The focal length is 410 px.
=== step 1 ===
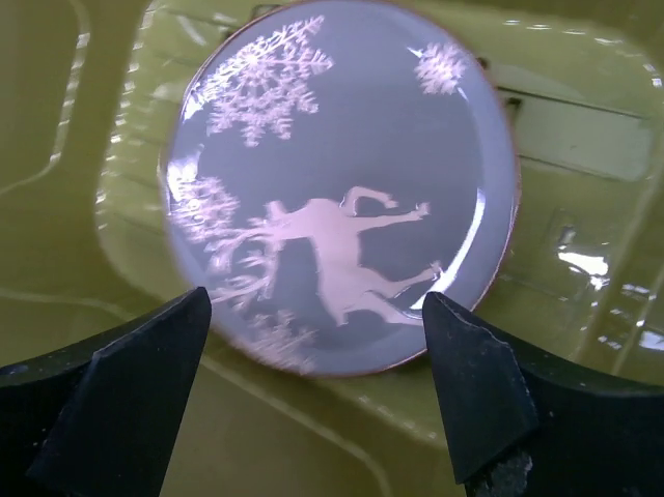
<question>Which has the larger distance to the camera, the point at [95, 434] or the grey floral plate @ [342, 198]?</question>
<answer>the grey floral plate @ [342, 198]</answer>
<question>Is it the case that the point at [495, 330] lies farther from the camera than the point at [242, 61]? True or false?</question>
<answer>false</answer>
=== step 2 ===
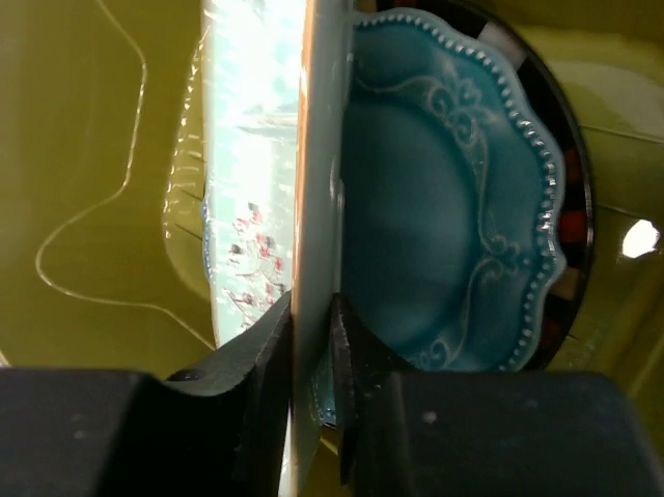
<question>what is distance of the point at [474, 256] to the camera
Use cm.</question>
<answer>17.2 cm</answer>
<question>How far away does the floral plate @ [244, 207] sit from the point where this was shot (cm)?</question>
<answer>19.7 cm</answer>
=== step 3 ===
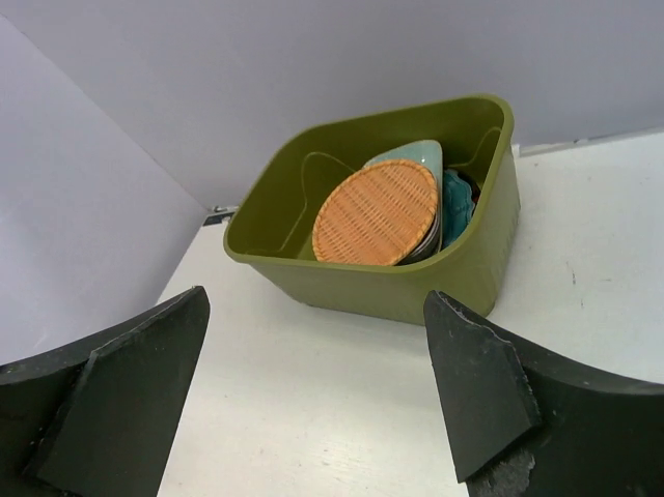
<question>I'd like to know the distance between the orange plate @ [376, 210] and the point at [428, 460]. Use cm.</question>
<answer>29.8 cm</answer>
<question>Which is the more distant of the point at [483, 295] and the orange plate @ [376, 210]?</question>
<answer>the orange plate @ [376, 210]</answer>
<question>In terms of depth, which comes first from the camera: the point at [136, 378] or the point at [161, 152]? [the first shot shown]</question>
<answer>the point at [136, 378]</answer>
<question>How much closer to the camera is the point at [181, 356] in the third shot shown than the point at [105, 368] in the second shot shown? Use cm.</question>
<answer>12.1 cm</answer>
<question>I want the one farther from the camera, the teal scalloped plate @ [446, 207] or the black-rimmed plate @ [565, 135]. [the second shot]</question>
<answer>the teal scalloped plate</answer>
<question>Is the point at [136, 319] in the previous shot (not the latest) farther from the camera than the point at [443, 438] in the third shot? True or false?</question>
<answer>false</answer>
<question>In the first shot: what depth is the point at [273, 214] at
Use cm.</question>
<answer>24.8 cm</answer>
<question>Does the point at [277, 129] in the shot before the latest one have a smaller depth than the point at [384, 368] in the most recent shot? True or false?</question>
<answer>true</answer>
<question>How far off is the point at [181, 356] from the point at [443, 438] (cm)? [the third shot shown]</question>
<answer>39.2 cm</answer>
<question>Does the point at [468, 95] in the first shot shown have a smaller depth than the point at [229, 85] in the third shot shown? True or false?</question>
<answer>true</answer>
